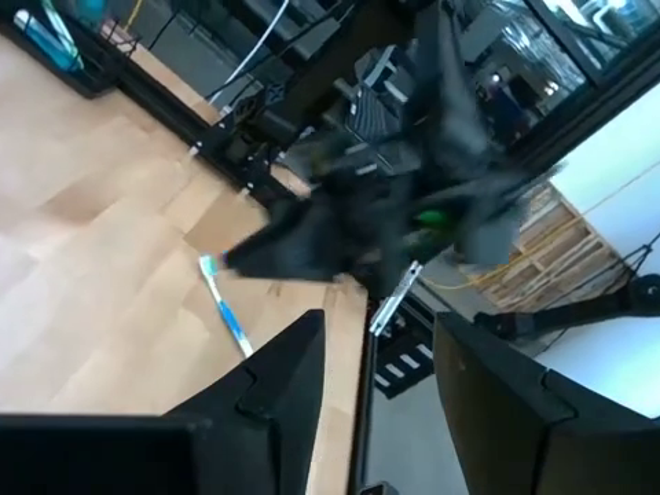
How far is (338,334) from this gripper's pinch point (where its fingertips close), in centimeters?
61.8

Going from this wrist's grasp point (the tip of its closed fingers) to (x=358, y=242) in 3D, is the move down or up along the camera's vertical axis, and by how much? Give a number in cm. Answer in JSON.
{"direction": "up", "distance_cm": 2.3}

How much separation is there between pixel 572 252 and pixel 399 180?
12.097 feet

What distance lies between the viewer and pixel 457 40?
1.487 ft

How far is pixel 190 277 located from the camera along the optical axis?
574mm

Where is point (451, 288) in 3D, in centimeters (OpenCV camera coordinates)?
(98.5, 32.9, 358.0)

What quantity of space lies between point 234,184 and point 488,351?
0.729 metres

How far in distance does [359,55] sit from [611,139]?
2.965 metres

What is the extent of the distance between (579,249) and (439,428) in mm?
2137

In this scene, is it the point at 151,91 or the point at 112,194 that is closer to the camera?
the point at 112,194

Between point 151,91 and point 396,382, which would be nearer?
point 151,91

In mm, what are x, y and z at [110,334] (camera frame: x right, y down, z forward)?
(-222, 89, 451)

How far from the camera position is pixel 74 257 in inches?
18.80

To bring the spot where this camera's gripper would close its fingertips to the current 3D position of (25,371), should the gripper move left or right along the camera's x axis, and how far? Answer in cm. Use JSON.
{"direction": "left", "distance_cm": 27.1}

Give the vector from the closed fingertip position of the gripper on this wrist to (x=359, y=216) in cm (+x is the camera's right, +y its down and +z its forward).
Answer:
(0.9, -4.2, 20.8)

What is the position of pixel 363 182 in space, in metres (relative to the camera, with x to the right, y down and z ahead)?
(0.026, -0.050, 0.344)

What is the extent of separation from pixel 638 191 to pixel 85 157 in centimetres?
346.4

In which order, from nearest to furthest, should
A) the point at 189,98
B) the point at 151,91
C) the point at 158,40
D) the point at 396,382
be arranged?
the point at 151,91 → the point at 189,98 → the point at 396,382 → the point at 158,40

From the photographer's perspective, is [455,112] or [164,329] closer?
[455,112]

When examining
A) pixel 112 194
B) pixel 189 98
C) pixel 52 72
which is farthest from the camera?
pixel 189 98

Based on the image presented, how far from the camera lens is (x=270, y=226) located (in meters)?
0.365

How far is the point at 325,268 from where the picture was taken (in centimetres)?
34.6

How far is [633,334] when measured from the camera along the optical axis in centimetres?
305.9

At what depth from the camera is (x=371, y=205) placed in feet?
1.045

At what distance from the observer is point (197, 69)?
9.471 ft

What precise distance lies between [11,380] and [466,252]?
0.384 m

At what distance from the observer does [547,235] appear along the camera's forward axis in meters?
3.535
